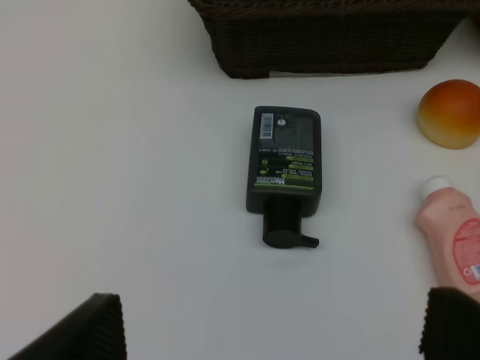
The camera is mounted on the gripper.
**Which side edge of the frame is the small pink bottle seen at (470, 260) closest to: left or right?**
right

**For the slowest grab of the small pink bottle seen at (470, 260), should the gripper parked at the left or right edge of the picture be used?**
left

